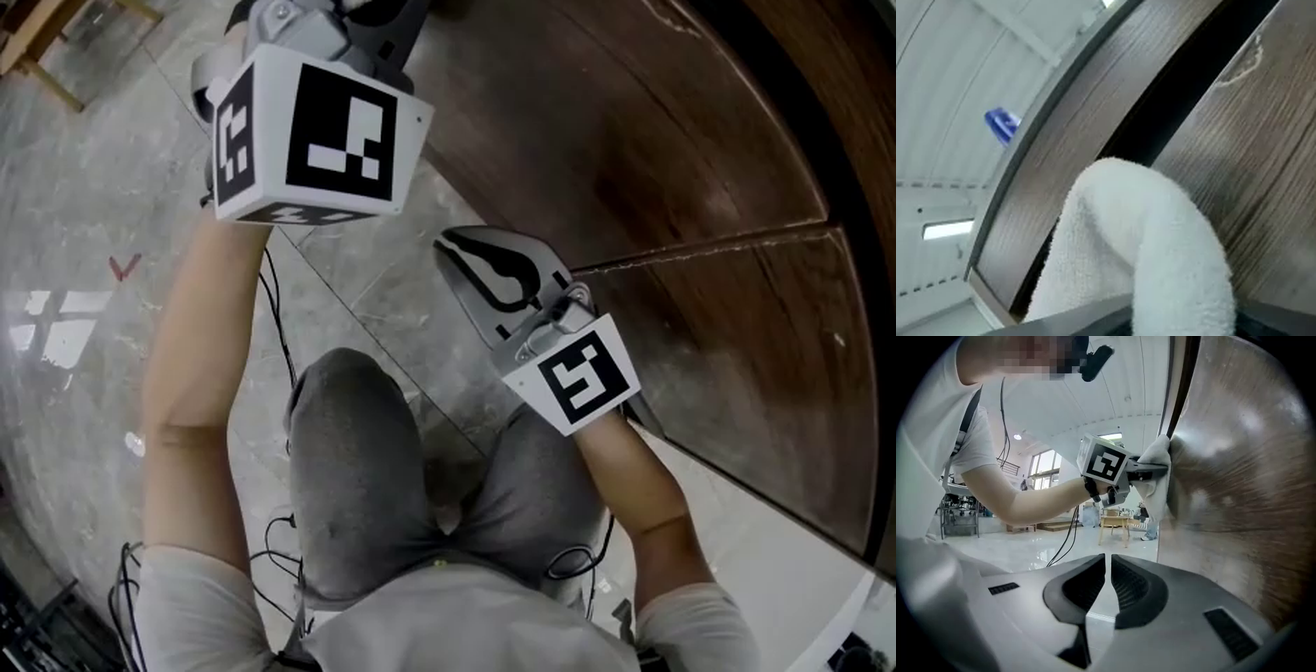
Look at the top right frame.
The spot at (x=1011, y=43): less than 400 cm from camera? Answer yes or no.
yes
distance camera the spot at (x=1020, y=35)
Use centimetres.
around 215.1 cm
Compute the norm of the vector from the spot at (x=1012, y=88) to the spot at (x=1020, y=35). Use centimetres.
around 67.6 cm
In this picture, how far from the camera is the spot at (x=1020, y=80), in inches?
around 104.7 in
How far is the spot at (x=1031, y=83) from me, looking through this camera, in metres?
around 2.802 m
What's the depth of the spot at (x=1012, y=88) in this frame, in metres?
around 2.640 m
